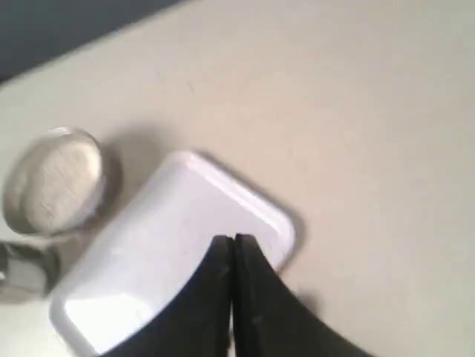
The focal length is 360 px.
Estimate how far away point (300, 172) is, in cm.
41.6
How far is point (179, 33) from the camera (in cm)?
58.7
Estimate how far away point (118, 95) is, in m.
0.57
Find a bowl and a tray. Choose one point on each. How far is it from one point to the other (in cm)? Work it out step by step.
Bowl: pixel (54, 181), depth ≈ 47.5 cm
Tray: pixel (167, 239), depth ≈ 43.5 cm
Difference across the image ≈ 16.6 cm
Depth difference = 47.5 − 43.5 = 4.0 cm
Straight-line distance = √(difference across the image² + depth difference²) = √(16.6² + 4.0²) = 17.1 cm
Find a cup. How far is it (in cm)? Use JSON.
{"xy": [27, 268], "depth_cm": 40.9}
